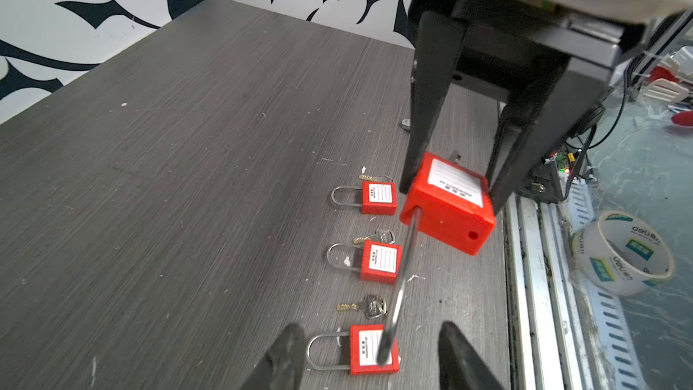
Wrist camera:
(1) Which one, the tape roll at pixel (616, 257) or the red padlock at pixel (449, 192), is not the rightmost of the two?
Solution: the red padlock
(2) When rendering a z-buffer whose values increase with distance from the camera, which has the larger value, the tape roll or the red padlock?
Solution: the tape roll
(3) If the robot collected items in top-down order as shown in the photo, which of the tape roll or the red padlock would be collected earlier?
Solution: the red padlock
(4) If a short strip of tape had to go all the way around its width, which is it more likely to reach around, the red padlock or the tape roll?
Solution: the red padlock
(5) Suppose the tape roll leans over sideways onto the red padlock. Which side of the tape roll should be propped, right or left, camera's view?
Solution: left
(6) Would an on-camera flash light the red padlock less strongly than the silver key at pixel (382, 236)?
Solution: no
